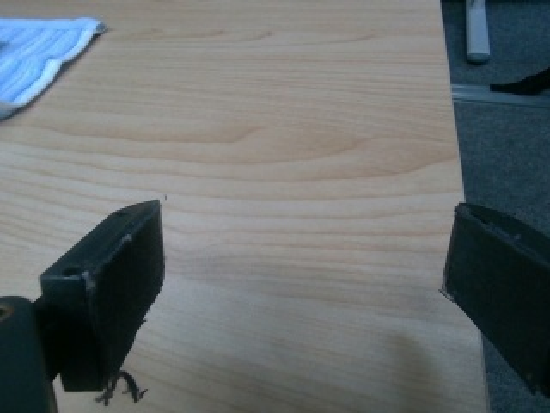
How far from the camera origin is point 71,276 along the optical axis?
6.1cm

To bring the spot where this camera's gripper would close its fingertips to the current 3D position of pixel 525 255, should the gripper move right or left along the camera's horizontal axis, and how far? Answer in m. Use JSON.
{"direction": "right", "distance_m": 0.040}

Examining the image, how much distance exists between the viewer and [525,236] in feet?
0.25

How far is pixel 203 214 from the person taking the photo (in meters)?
0.15

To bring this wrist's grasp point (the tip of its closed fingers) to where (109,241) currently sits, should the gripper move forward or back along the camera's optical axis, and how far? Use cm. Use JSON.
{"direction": "back", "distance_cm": 4.1}

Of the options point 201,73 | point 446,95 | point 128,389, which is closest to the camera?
point 128,389

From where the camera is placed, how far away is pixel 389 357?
0.11 meters

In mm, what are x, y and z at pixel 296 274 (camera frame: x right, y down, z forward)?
(8, 24, 132)

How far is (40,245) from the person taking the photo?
147 millimetres

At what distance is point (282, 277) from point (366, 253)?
0.03 metres

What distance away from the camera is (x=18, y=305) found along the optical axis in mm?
62

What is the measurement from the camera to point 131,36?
10.12 inches

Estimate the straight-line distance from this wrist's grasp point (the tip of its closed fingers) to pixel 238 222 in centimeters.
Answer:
4.1

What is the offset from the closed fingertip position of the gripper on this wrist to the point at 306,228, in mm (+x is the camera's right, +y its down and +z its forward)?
(6, 2, 32)

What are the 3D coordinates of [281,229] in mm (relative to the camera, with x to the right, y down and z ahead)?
(2, 9, 144)

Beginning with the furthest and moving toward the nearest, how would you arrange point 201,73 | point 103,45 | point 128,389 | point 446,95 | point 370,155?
1. point 103,45
2. point 201,73
3. point 446,95
4. point 370,155
5. point 128,389

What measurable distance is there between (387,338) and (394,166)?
0.08m

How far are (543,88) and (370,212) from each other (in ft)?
4.07

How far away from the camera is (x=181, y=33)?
0.838 ft

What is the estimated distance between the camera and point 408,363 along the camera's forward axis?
0.11m

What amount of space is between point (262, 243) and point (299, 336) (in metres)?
0.04

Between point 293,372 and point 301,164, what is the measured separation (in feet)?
0.29

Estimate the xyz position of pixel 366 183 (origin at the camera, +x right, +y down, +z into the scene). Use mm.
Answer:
(38, -10, 157)

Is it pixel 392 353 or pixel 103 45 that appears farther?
pixel 103 45

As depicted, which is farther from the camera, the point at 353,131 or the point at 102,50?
the point at 102,50

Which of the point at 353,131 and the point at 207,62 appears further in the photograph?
the point at 207,62
